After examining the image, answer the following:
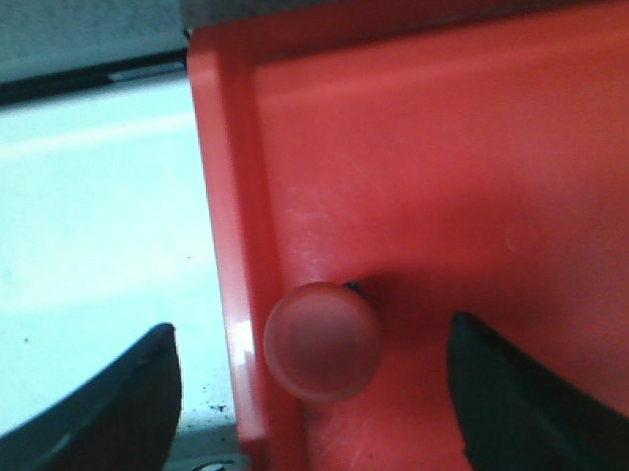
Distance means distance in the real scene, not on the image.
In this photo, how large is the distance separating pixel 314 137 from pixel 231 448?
0.150 m

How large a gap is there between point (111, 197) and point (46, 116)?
5.6cm

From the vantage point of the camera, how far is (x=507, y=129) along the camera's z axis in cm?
23.2

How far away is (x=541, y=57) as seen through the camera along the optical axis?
233 mm

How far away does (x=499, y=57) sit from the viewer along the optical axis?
9.24 inches

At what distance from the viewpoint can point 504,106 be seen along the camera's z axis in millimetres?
233

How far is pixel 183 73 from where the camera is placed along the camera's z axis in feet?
0.823

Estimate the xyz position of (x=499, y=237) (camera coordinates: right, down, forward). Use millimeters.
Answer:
(84, 1, 229)

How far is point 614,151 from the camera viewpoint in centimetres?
22.8

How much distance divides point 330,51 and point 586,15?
0.393ft

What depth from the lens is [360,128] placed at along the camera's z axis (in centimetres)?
23.8

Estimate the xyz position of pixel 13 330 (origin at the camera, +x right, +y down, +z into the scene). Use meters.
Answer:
(-0.148, 0.047, 0.247)

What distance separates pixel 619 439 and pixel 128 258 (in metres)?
0.222

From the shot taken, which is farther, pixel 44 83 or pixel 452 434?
pixel 44 83

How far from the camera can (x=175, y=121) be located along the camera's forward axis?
250mm

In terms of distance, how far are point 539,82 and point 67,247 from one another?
0.241m

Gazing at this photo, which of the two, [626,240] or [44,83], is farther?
[44,83]

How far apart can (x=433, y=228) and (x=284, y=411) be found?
0.105 meters

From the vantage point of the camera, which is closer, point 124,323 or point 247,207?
point 247,207

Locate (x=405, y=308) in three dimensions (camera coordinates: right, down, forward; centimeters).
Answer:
(4.2, 3.3, 22.9)

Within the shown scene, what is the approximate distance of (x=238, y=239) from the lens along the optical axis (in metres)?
0.209
